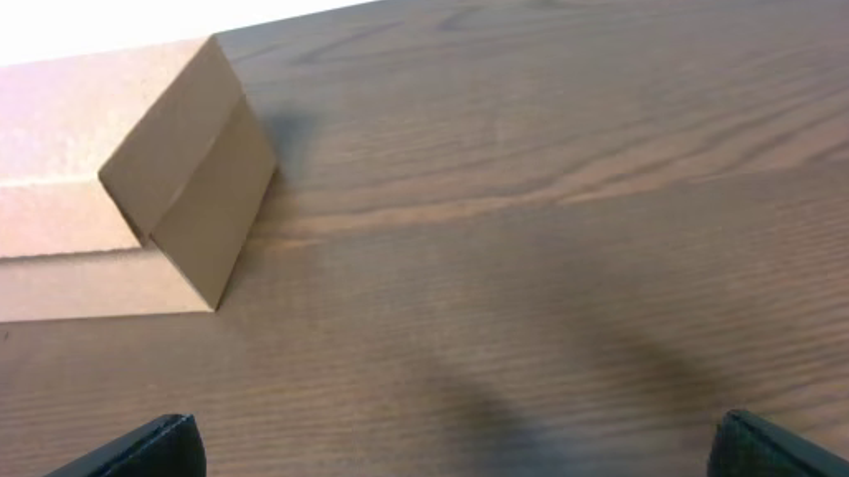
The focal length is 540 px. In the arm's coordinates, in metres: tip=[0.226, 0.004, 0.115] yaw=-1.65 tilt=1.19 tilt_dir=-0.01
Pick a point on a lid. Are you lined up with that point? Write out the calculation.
Lid: at (70, 137)
Where the gripper would land, going straight down: below the picture
Gap right in the picture: about -0.186 m
Gap up in the picture: about 0.172 m
Picture right, in the arm's axes = (cos(yaw), sin(yaw)) = (cos(-1.65), sin(-1.65)) = (-0.079, -0.997)
Picture up, in the arm's axes = (-sin(yaw), cos(yaw)) = (0.997, -0.079)
Move = gap right * picture right + gap up * picture up = -0.186 * (-0.079, -0.997) + 0.172 * (0.997, -0.079) = (0.186, 0.172) m
New position = tip + move = (0.226, 0.004) + (0.186, 0.172) = (0.412, 0.176) m
Length of the move = sqrt(0.186^2 + 0.172^2) = 0.253 m
Lined up (within 0.02 m)? 0.253 >= 0.02, so no
